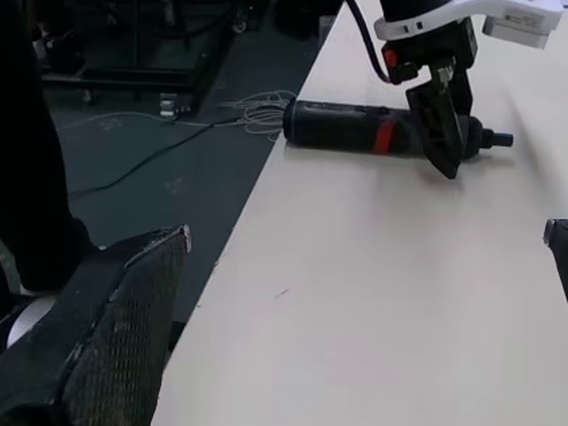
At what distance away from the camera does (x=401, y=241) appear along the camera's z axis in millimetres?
321

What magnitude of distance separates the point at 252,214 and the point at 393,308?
0.386ft

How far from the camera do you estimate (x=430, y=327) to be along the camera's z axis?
26.9cm

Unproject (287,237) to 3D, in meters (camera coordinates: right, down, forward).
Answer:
(0.003, 0.015, 0.331)

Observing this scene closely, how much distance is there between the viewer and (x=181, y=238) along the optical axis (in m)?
0.100

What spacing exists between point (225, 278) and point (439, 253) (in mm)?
126

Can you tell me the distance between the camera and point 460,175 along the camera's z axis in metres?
0.367

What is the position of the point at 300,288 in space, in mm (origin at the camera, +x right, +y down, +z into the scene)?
(10, 42, 297)

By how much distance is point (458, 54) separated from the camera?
1.109ft

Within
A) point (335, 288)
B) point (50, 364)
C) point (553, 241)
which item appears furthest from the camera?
point (335, 288)

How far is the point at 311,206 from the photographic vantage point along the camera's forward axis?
0.353 metres

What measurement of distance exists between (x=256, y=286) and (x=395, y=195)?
0.119 metres

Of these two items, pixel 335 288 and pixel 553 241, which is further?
pixel 335 288

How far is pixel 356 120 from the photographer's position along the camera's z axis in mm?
393

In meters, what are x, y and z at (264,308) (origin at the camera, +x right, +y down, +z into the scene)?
(-0.010, 0.052, 0.287)

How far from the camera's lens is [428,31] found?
33.2cm

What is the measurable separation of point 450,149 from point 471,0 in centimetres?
9.8

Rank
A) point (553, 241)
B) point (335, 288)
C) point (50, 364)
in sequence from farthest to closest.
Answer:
point (335, 288)
point (553, 241)
point (50, 364)

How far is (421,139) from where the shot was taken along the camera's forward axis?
0.369m

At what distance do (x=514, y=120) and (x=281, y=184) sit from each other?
20.7cm

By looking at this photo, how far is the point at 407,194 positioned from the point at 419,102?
2.47 inches

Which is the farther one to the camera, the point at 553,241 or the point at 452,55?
the point at 452,55
